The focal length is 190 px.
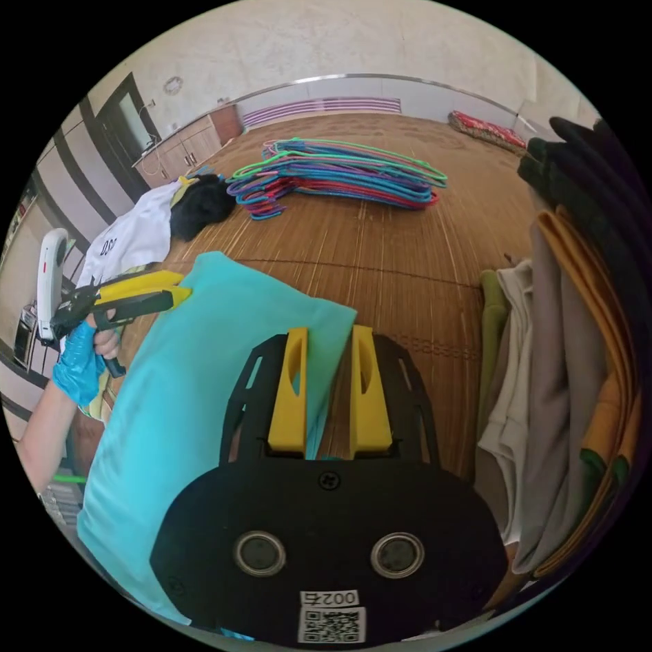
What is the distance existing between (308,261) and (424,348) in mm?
211

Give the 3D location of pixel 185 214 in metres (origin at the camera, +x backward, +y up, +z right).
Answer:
(-0.354, 0.273, -0.342)

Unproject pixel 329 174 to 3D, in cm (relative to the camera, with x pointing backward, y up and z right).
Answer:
(-29.7, 28.3, 0.4)

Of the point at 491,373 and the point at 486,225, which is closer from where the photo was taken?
the point at 491,373

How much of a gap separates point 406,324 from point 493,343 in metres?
0.113

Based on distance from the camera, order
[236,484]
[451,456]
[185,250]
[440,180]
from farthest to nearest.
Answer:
[185,250], [440,180], [451,456], [236,484]

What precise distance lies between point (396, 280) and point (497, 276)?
140mm

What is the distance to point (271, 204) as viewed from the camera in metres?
0.342

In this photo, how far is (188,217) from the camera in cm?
35.8

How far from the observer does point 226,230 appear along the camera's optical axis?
374 millimetres

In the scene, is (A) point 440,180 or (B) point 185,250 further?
(B) point 185,250

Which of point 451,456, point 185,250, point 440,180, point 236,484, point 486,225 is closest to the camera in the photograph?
point 236,484

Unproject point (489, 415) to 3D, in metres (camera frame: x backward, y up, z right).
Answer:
(-0.140, -0.089, 0.165)

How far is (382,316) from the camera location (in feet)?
0.786

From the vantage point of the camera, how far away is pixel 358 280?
0.879 ft

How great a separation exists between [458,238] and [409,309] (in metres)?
0.200

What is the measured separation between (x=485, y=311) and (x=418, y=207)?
239 mm

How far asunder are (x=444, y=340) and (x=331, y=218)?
291 millimetres

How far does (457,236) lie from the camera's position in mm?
289

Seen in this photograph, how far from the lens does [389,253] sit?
0.931 feet

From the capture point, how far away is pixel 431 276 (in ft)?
0.845

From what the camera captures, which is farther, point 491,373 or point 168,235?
point 168,235

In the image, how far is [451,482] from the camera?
0.128 feet
